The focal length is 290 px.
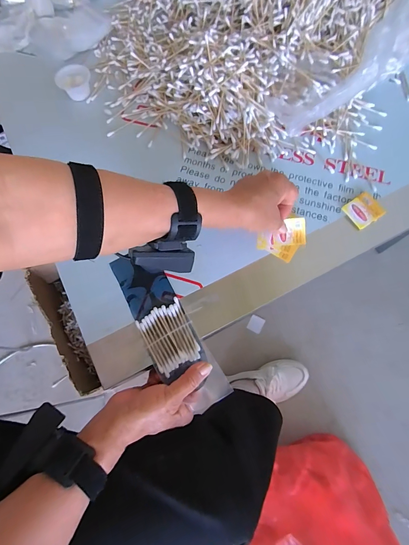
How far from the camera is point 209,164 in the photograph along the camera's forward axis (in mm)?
440

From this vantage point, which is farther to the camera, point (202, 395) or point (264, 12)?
point (264, 12)

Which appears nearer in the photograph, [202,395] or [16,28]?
[202,395]

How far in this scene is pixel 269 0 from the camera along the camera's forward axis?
1.425 ft

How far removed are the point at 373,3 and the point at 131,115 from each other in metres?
0.404

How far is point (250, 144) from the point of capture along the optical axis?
1.451 feet

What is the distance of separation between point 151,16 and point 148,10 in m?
0.011

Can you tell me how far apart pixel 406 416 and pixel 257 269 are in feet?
2.320

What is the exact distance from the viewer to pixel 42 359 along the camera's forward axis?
2.590ft

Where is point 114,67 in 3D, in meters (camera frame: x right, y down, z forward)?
(-0.151, -0.345, 0.491)

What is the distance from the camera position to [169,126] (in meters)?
0.458

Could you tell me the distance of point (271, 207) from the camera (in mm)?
332

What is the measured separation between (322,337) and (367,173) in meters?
0.527

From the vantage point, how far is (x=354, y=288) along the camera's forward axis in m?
0.855

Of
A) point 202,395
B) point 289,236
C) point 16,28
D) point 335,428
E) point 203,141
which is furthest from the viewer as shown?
point 335,428

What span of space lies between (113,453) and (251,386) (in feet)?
1.437

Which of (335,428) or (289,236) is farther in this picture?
(335,428)

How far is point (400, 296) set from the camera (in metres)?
0.852

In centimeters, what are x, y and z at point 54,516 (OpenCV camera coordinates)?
(-12.6, 20.4, 24.5)

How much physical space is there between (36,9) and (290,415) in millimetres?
985

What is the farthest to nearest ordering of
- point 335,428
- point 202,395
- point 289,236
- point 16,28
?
point 335,428 > point 16,28 > point 289,236 > point 202,395

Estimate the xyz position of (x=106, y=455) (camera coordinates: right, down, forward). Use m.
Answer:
(-0.093, 0.174, 0.278)

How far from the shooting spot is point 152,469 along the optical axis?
0.306 meters
